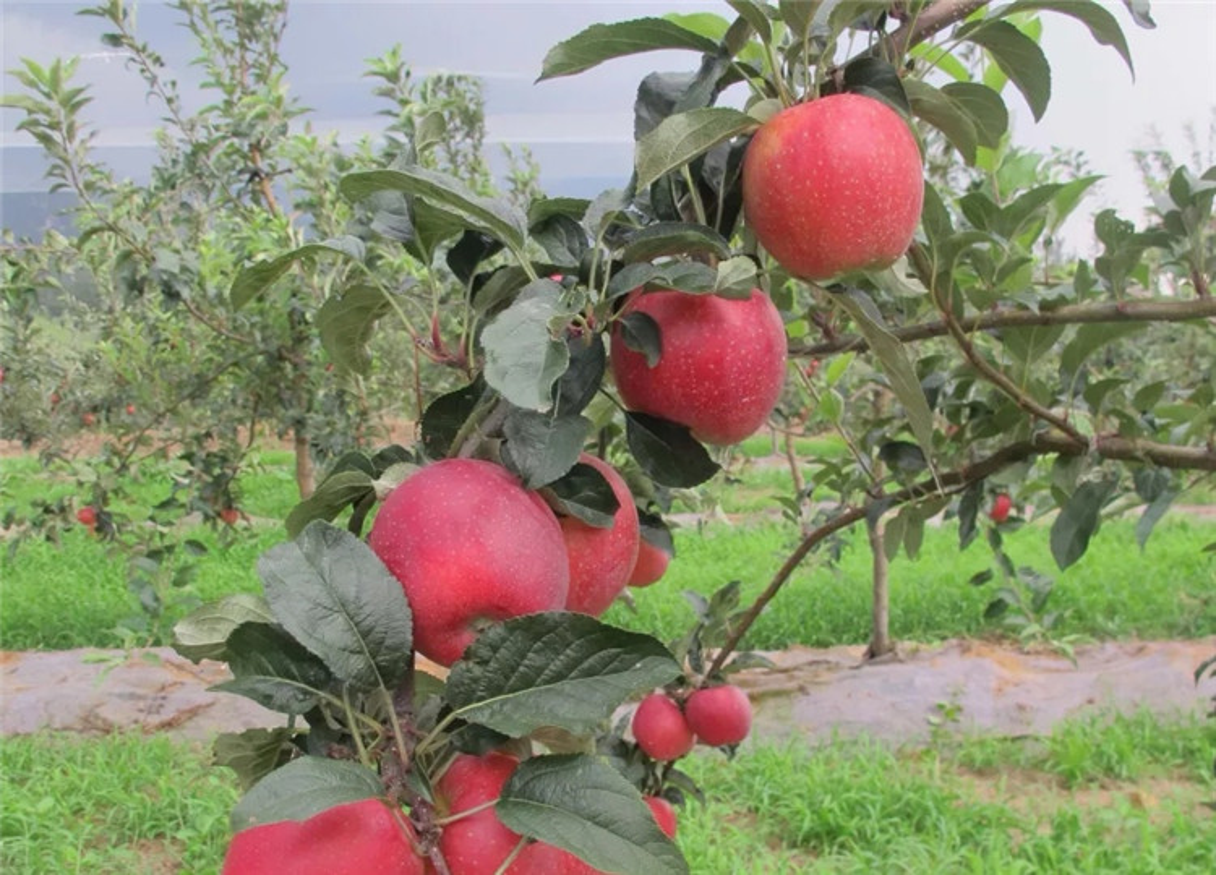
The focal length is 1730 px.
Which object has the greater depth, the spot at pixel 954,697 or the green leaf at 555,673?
The spot at pixel 954,697
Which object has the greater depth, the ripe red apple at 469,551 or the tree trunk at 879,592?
The tree trunk
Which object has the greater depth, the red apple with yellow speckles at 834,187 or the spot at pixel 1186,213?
The spot at pixel 1186,213
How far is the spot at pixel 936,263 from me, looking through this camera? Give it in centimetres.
111.6 centimetres
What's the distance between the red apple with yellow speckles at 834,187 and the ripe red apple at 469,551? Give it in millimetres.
245 millimetres
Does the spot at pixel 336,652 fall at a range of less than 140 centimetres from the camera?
Yes
